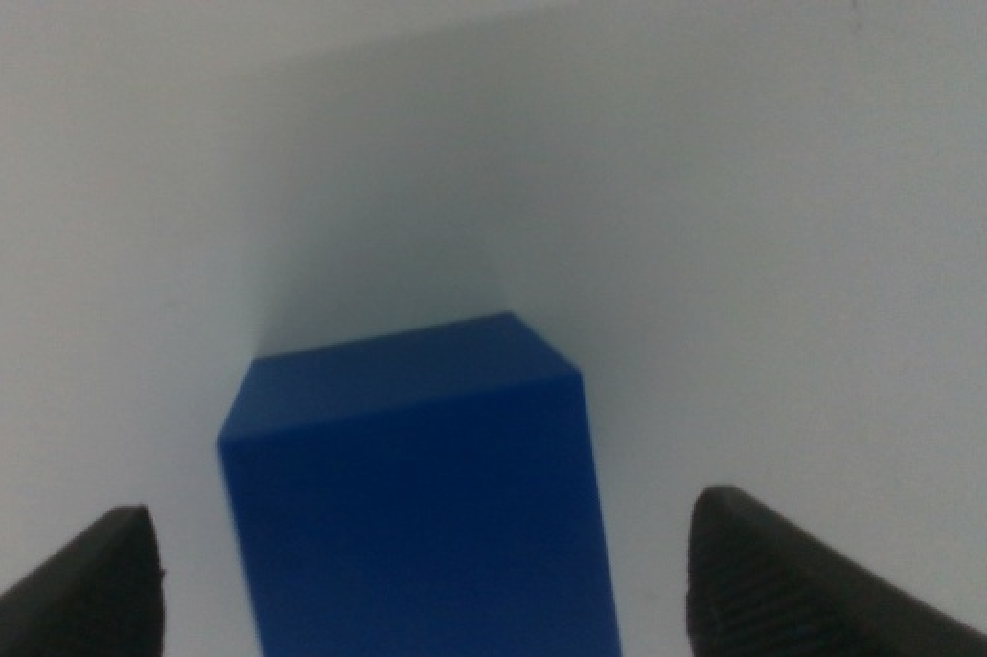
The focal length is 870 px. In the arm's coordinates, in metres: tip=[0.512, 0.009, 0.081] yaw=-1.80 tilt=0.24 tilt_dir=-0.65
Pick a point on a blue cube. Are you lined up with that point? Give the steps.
Blue cube: pixel (422, 500)
Spot straight below the gripper: (414, 519)
Gap right in the picture ≈ 0.001 m
Gap up in the picture ≈ 0.003 m
Picture right, in the arm's axes = (cos(yaw), sin(yaw)) = (cos(-1.80), sin(-1.80)) = (-0.227, -0.974)
Picture up, in the arm's axes = (-sin(yaw), cos(yaw)) = (0.974, -0.227)
Move = gap right · picture right + gap up · picture up = 0.001 · (-0.227, -0.974) + 0.003 · (0.974, -0.227) = (0.003, -0.002) m
Goal = tip + move = (0.512, 0.009) + (0.003, -0.002) = (0.515, 0.007) m
Distance to move = √(0.003² + (-0.002)²) = 0.004 m
Lined up (within 0.02 m)? 0.004 < 0.02, so yes
